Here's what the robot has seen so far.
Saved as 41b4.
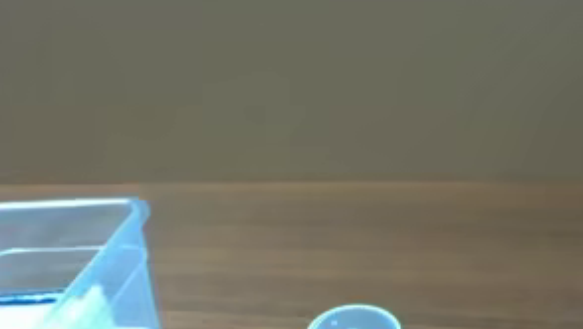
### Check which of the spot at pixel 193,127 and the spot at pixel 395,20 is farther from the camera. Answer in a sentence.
Comparing the spot at pixel 395,20 and the spot at pixel 193,127, the more distant object is the spot at pixel 193,127.

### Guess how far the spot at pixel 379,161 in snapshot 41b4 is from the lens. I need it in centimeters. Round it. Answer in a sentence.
The scene depth at the spot at pixel 379,161 in snapshot 41b4 is 61 cm.

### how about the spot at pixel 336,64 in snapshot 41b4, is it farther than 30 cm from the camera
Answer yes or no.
Yes

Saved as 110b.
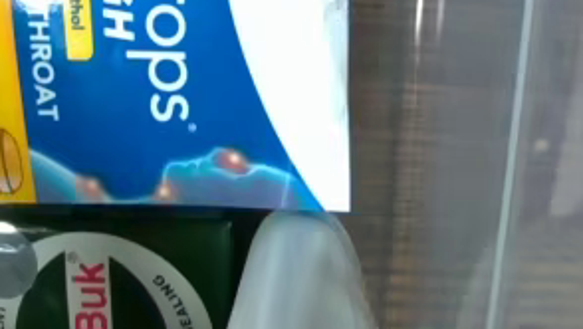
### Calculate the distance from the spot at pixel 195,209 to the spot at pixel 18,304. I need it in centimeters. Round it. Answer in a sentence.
A string stretched from the spot at pixel 195,209 to the spot at pixel 18,304 would measure 5 cm.

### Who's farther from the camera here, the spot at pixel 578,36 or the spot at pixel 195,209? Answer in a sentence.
Between the spot at pixel 578,36 and the spot at pixel 195,209, the one lying at greater depth is the spot at pixel 578,36.

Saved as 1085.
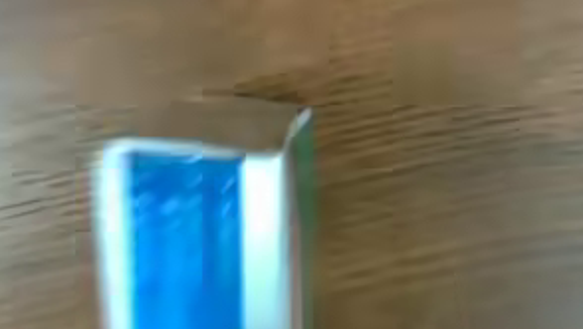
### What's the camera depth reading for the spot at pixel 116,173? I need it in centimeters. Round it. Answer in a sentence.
The z-distance from the camera to the spot at pixel 116,173 is 8 cm.

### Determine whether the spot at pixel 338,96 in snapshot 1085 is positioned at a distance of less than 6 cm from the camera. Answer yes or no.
No

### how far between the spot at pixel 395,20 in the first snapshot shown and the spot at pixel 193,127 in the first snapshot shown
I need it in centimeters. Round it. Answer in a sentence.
From the spot at pixel 395,20 in the first snapshot shown to the spot at pixel 193,127 in the first snapshot shown it is 23 cm.

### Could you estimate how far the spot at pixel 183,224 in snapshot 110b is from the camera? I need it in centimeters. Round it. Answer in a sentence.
The estimated depth of the spot at pixel 183,224 in snapshot 110b from the camera is 14 cm.

